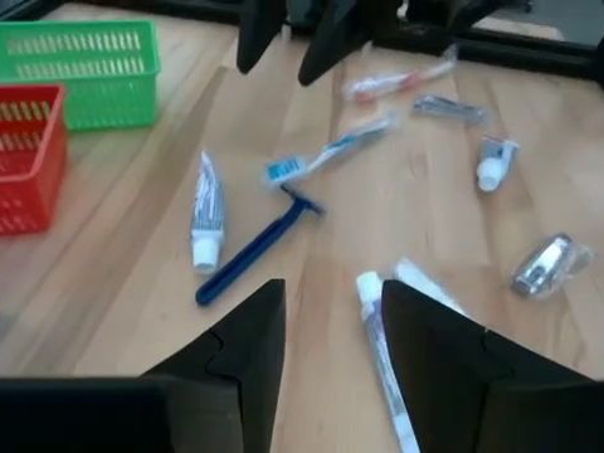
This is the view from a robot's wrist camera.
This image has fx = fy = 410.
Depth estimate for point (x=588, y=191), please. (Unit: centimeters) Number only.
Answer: 37.1
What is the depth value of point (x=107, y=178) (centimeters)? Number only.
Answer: 32.3
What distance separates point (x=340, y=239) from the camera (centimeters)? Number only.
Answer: 30.2
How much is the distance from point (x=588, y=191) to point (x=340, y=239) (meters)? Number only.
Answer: 0.247
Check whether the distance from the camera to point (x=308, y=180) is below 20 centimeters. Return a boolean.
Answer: False
